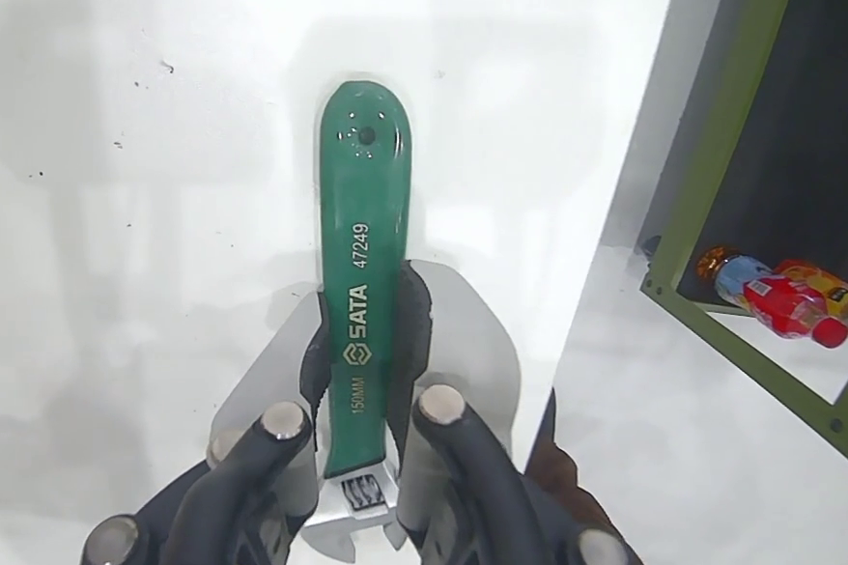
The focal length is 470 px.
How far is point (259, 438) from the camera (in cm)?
8.1
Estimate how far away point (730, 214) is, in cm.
59.9
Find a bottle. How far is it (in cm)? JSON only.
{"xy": [783, 304], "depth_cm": 51.2}
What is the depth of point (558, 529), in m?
0.072
